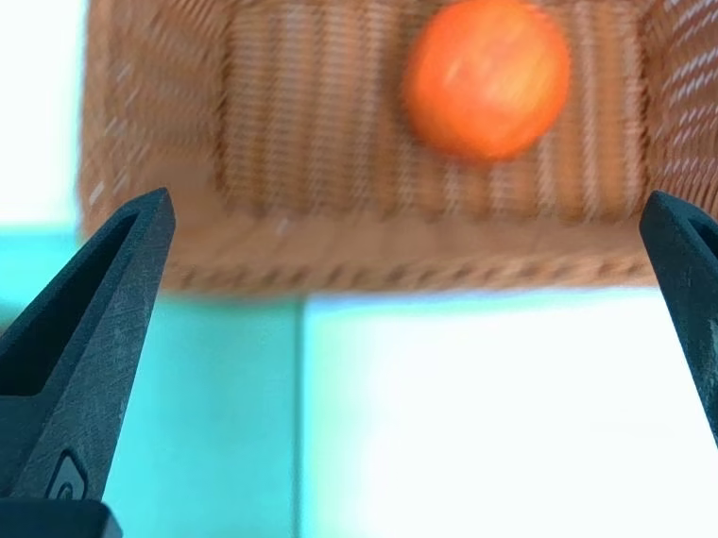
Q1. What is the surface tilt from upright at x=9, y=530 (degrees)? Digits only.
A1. 49

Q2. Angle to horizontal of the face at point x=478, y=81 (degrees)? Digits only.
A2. 23

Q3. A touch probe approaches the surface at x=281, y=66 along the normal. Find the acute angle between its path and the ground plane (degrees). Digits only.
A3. 88

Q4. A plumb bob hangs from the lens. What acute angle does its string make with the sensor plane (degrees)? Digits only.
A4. 83

